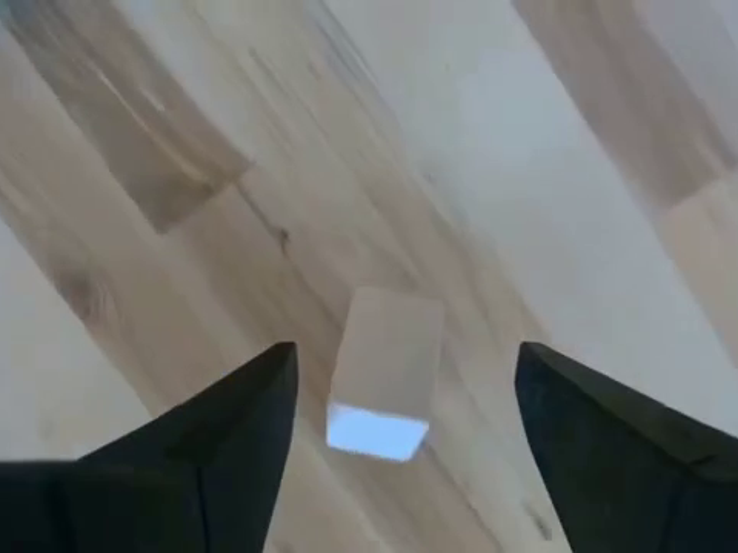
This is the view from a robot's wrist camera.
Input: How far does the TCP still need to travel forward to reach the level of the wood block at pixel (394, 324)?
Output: 0.034 m
